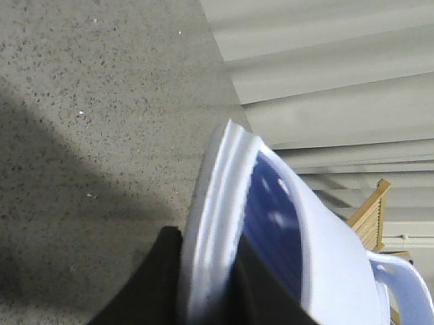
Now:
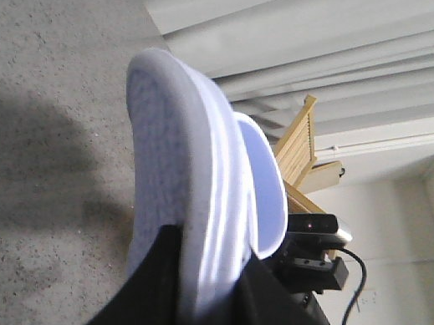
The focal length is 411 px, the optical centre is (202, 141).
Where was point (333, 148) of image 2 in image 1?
[402, 237]
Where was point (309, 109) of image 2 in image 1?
[382, 194]
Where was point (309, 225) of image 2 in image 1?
moved
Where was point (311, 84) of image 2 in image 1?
[386, 168]
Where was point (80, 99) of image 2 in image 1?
[169, 158]
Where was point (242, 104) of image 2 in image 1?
[310, 178]
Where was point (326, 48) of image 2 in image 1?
[406, 134]
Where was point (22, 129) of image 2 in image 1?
[122, 181]
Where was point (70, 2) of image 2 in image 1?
[173, 73]
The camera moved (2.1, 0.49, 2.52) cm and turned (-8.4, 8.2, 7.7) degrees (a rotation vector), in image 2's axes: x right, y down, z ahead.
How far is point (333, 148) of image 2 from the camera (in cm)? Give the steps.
In image 1: (402, 237)
Lens distortion: small
With the camera's turn undone = (402, 237) rotated by (8.4, -8.2, -7.7) degrees = (337, 150)
Disparity in x = 337 - 333 = 4 px, too small to triangulate
Depth ≈ 148.8 cm
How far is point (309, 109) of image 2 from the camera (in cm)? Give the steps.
In image 1: (382, 194)
Lens distortion: small
With the camera's turn undone = (382, 194) rotated by (8.4, -8.2, -7.7) degrees = (316, 113)
Disparity in x = 316 - 309 = 7 px, too small to triangulate
Depth ≈ 97.2 cm
